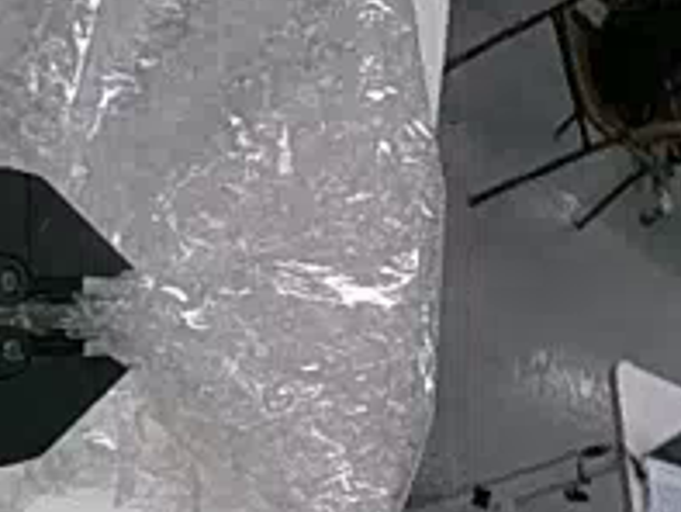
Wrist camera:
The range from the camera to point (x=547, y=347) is 225 centimetres.
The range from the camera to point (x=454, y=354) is 199 centimetres.
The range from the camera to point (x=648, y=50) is 200 centimetres.
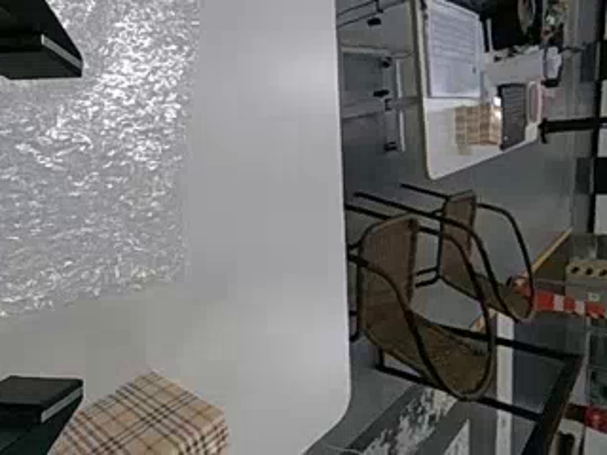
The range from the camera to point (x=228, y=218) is 44 centimetres.
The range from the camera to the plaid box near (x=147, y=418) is 30 centimetres.
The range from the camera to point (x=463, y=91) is 119 centimetres.
